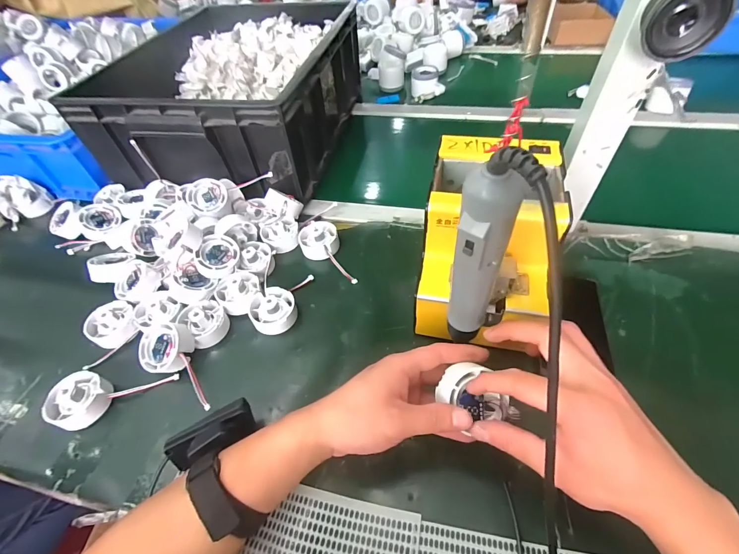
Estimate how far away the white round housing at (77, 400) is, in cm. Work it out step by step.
Edges: (96, 373), (59, 427)
True span ≈ 6.9 cm
Apparent span = √((96 − 59)² + (427 − 373)²) = 65 px
Focal length ≈ 350 px
Distance = focal length × true span / apparent span = 350 × 6.9 / 65 = 37.2 cm
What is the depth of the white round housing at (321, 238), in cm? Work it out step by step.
Edges: (298, 240), (339, 240)
True span ≈ 5.8 cm
Apparent span = 339 − 298 = 41 px
Distance = focal length × true span / apparent span = 350 × 5.8 / 41 = 49.5 cm
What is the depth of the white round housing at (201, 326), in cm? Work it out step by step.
Edges: (189, 305), (218, 343)
True span ≈ 5.7 cm
Apparent span = √((218 − 189)² + (343 − 305)²) = 48 px
Distance = focal length × true span / apparent span = 350 × 5.7 / 48 = 41.6 cm
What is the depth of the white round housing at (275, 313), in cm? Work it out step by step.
Edges: (247, 312), (297, 312)
True span ≈ 6.0 cm
Apparent span = 297 − 247 = 50 px
Distance = focal length × true span / apparent span = 350 × 6.0 / 50 = 42.0 cm
